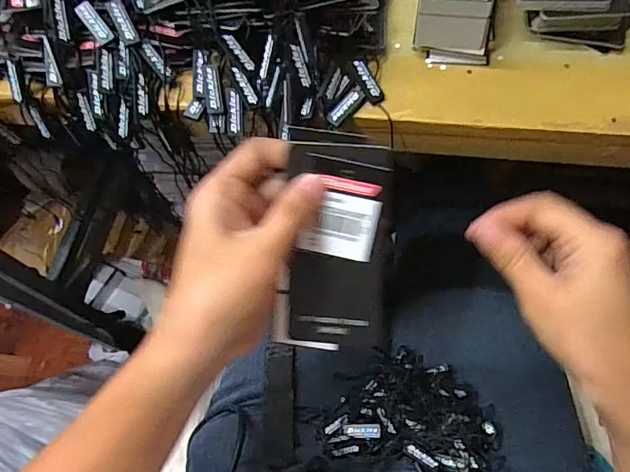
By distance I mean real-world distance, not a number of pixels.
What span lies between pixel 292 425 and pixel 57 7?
0.314 m

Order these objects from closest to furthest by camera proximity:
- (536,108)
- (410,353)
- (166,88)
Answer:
(536,108) → (166,88) → (410,353)

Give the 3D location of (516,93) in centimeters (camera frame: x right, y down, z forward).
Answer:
(11.7, -8.3, 26.9)

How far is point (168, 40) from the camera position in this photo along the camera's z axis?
0.972 ft

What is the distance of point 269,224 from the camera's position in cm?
21.6

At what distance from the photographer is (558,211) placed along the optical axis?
230mm

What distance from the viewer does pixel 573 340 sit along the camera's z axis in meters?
0.215

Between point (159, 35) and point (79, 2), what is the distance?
0.045 metres

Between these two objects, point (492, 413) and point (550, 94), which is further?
point (492, 413)

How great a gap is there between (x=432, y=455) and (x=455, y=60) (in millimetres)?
271

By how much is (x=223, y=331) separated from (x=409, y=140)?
16.0cm

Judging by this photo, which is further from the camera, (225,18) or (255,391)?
(255,391)

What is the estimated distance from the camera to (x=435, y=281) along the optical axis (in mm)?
418

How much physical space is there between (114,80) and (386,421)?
0.291 metres

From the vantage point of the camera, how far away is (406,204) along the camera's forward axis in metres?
0.433

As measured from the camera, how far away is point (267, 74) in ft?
0.878

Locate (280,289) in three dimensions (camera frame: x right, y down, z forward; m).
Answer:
(-0.018, 0.029, 0.253)

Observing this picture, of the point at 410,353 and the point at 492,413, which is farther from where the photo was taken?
the point at 410,353

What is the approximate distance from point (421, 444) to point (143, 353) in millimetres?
221

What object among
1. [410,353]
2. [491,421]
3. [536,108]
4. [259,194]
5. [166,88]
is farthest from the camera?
[410,353]

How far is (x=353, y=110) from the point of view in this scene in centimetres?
27.2

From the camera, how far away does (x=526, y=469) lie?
0.338m

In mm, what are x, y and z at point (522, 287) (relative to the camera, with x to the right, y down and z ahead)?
(104, 26, 232)
